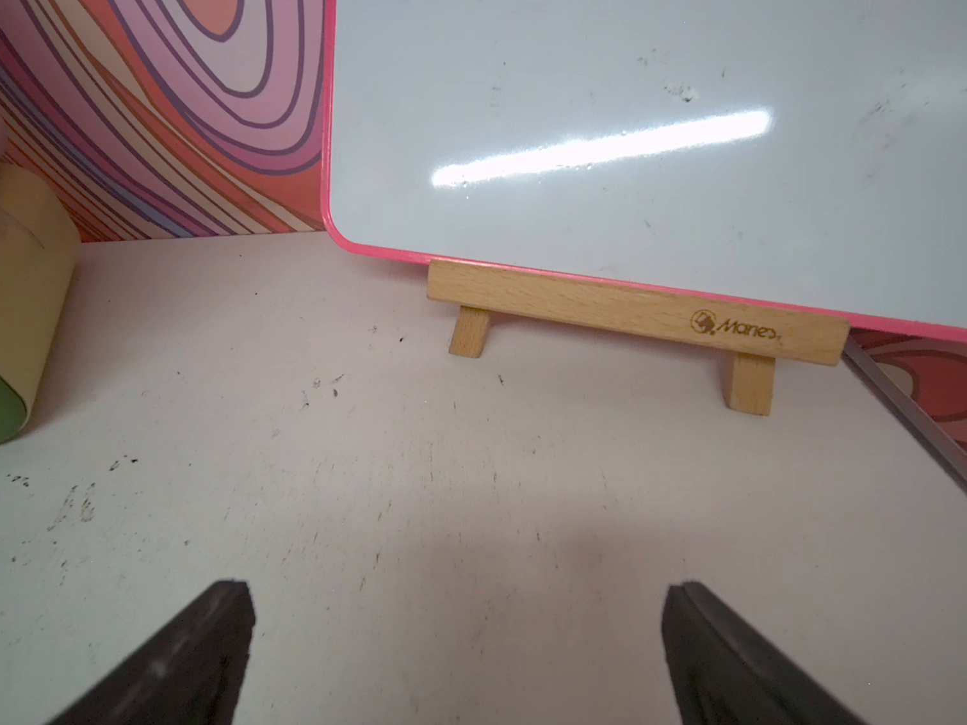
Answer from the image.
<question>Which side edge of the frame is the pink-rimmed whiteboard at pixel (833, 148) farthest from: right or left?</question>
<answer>left</answer>
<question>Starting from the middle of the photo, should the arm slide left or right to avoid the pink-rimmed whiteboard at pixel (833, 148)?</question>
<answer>left</answer>
